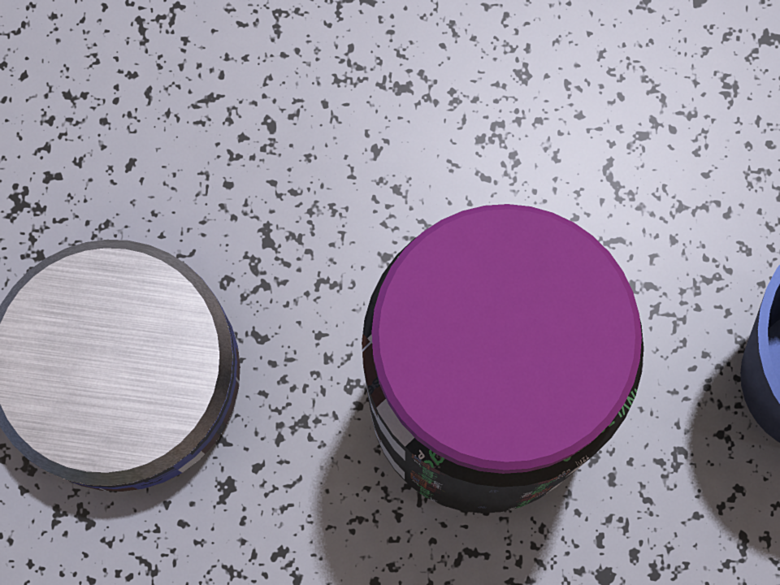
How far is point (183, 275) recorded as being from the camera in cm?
55.7

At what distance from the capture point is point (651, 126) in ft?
1.977

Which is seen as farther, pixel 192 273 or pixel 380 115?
pixel 380 115

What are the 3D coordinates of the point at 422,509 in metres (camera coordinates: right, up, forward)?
(0.011, -0.077, 0.576)

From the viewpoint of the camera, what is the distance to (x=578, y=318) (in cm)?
44.2

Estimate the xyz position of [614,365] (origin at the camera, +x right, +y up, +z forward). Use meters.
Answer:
(0.061, -0.020, 0.439)

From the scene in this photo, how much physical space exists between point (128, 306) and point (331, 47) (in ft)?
0.425

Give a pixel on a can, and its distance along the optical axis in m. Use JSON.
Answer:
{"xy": [115, 366], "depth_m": 0.551}

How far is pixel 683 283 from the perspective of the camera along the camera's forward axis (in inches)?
23.27

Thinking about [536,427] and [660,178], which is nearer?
[536,427]

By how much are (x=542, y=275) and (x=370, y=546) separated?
0.167m

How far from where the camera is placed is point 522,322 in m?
0.441

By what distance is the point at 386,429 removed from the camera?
1.545ft

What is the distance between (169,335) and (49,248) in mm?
72

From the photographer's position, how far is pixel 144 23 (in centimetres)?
61.2

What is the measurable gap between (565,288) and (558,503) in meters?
0.153

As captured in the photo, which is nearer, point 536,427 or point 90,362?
point 536,427

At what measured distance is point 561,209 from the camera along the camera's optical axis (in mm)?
597
